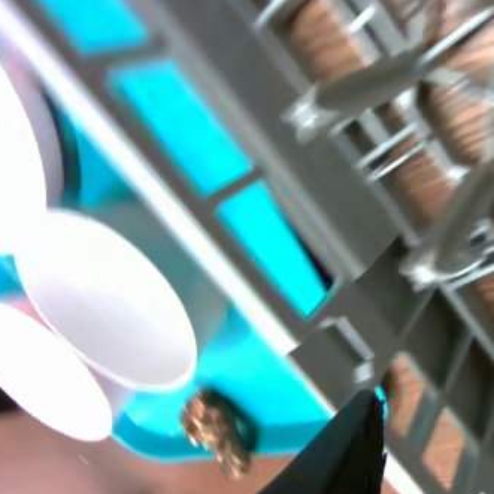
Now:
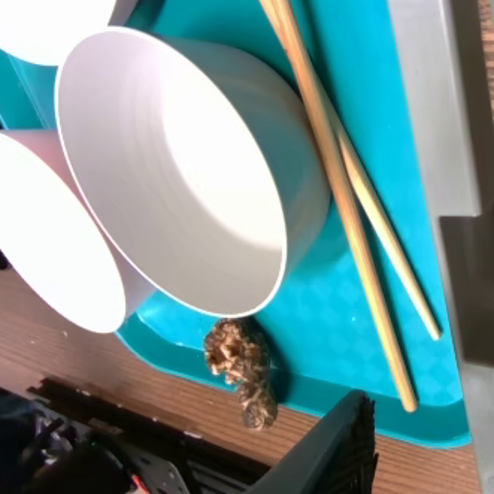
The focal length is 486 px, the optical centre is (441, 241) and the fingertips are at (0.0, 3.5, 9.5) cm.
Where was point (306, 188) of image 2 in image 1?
[200, 286]
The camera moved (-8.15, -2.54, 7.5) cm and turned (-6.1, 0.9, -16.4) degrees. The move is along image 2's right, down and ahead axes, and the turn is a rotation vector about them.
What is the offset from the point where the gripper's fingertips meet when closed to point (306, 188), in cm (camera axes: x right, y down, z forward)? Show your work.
Match in image 1: (200, 286)
Lens distortion: small
With the camera's turn undone = (200, 286) rotated by (6.1, -0.9, 16.4) degrees = (194, 163)
Shift in x = 194 - 306 = -112 px
Pixels from centre = 194 - 441 = -247 px
Depth = (focal length * move right - pixels from centre * move ahead) / shift = (486 * (-8.15) - (-247) * 7.5) / (-112) = (-3960.9 - (-1852.5)) / (-112) = -2108.4 / (-112) = 18.8 cm
Right of the camera = (x - centre x) * depth / focal length = (306 - 441) * 18.8 / 486 = -5.2 cm
Down from the camera = (y - centre y) * depth / focal length = (188 - 241) * 18.8 / 486 = -2.1 cm
From the fingertips = (right, down, depth) - fingertips = (-5.2, -2.1, 18.8) - (0.0, 3.5, 9.5) = (-5.2, -5.6, 9.3) cm
Between the fingers? no
